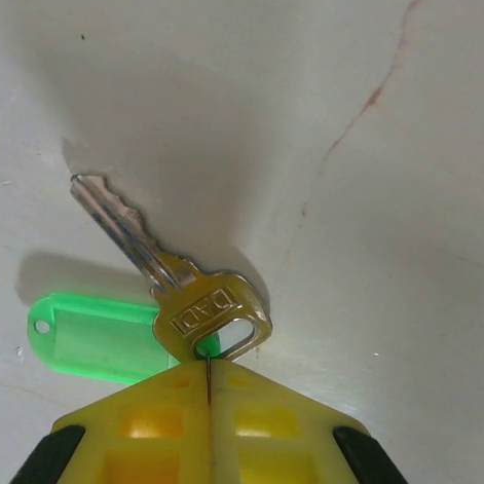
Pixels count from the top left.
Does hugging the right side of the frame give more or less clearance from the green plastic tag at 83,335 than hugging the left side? more
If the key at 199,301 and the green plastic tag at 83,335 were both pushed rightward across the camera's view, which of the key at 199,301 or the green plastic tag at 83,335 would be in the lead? the key
